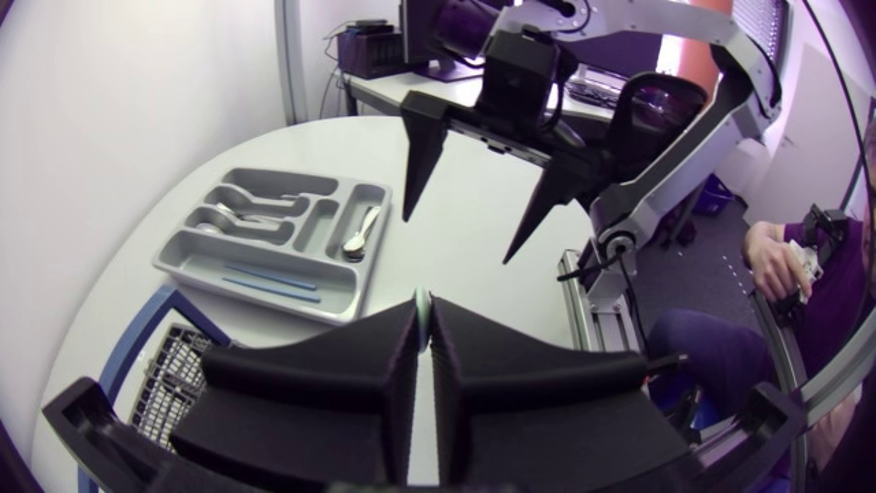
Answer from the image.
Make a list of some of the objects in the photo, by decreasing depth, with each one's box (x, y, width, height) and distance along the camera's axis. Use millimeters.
1. computer monitor: [565, 31, 97, 48], 1312 mm
2. black office chair: [591, 73, 117, 109], 1308 mm
3. computer keyboard: [565, 82, 52, 28], 1265 mm
4. computer monitor: [400, 0, 111, 82], 967 mm
5. gray cutlery tray: [152, 168, 239, 157], 496 mm
6. metal spoon: [342, 207, 39, 56], 456 mm

